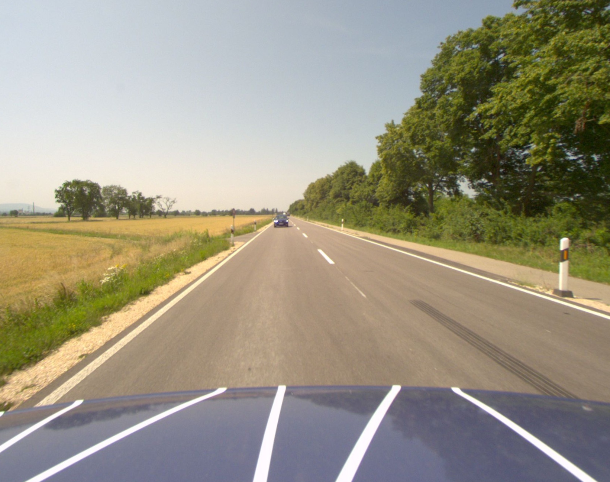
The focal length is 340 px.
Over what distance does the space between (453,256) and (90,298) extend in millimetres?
13280

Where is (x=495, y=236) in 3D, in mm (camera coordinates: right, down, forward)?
(8644, -256, 16166)

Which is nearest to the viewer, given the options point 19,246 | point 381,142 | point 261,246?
point 261,246

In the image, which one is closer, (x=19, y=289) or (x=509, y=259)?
(x=19, y=289)

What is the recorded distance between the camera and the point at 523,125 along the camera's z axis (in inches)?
686

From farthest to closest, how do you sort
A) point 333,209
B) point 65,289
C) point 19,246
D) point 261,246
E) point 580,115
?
1. point 333,209
2. point 19,246
3. point 261,246
4. point 580,115
5. point 65,289

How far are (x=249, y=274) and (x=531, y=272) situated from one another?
898 centimetres

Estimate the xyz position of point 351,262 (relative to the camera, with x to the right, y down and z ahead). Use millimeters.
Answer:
(1515, 690, 11516)

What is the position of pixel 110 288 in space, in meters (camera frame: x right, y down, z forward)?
(-4.78, 1.16, 8.06)

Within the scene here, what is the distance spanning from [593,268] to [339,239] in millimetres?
12653

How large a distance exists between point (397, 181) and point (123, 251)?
2664cm

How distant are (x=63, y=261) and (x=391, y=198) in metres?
29.9

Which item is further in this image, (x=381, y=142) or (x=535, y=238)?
(x=381, y=142)

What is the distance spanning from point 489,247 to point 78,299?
1582cm

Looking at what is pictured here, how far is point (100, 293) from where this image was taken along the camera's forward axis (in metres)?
7.86

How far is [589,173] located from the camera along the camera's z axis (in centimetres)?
2089

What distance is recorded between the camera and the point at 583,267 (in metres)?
11.0

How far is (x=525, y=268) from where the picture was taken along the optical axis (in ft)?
39.7

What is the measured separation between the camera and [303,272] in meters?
9.63

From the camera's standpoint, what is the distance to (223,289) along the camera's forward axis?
7.70 metres

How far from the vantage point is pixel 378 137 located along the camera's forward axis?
116ft

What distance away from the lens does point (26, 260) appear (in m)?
16.0

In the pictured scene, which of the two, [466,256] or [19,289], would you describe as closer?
[19,289]
